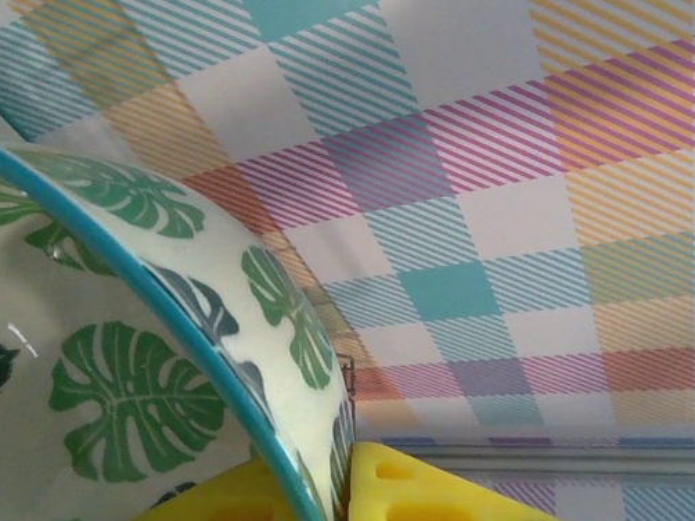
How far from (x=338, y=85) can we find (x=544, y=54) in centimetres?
14.3

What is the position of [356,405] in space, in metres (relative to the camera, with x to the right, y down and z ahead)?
(0.013, 0.215, 0.806)

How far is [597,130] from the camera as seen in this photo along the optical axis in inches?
15.60

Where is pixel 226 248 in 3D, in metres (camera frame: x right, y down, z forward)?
(-0.019, -0.002, 0.083)

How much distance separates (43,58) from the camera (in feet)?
1.41

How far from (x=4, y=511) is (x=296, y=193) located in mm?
388

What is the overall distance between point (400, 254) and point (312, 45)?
0.733 ft

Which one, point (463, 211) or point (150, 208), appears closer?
point (150, 208)

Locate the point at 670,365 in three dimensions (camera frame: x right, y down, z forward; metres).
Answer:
(0.350, 0.113, 0.592)

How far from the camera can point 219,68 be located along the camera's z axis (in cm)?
41.1

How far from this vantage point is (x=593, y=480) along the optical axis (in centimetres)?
76.3

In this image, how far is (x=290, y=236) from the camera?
0.54m

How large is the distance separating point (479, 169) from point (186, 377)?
0.36 m

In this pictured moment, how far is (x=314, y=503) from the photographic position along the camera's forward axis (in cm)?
6.7

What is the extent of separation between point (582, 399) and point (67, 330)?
0.67 metres

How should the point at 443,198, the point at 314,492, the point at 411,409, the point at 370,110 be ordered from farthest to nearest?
1. the point at 411,409
2. the point at 443,198
3. the point at 370,110
4. the point at 314,492

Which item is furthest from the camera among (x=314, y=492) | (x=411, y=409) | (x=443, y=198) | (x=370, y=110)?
(x=411, y=409)

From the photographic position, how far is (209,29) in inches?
15.25

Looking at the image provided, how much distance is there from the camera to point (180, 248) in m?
0.07

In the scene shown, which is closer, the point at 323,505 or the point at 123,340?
the point at 323,505

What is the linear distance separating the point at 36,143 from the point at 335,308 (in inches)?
13.64

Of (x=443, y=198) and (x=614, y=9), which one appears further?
(x=443, y=198)

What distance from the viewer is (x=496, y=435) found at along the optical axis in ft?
2.63
